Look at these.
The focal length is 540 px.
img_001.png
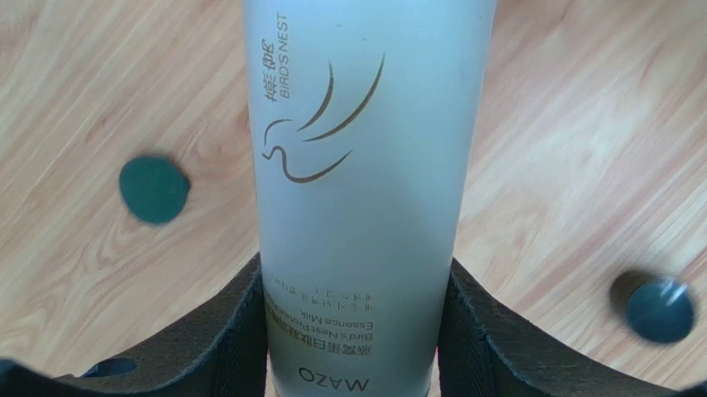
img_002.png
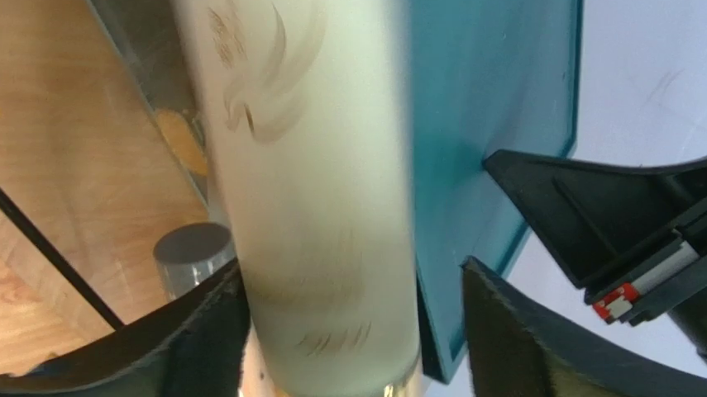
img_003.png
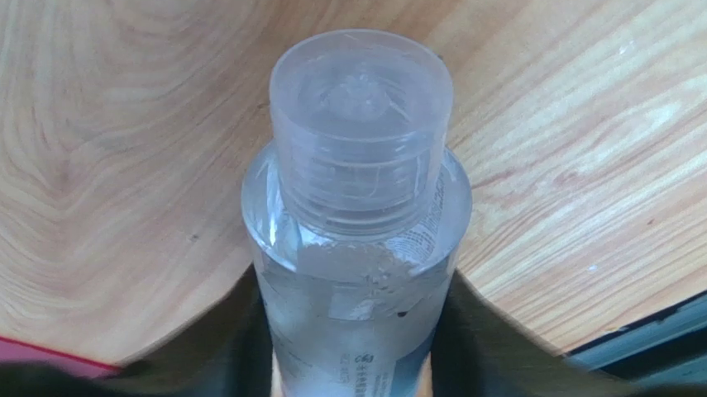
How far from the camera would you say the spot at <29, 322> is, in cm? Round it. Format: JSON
{"value_cm": 18}

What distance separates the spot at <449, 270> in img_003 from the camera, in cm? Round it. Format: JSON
{"value_cm": 10}

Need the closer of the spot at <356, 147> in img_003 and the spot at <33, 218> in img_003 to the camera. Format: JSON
{"value": "spot at <356, 147> in img_003"}

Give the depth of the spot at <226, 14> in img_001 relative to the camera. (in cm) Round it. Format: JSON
{"value_cm": 39}

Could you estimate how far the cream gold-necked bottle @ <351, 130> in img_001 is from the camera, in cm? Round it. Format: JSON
{"value_cm": 9}

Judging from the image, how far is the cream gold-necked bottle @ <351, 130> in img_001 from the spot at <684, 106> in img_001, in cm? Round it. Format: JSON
{"value_cm": 35}

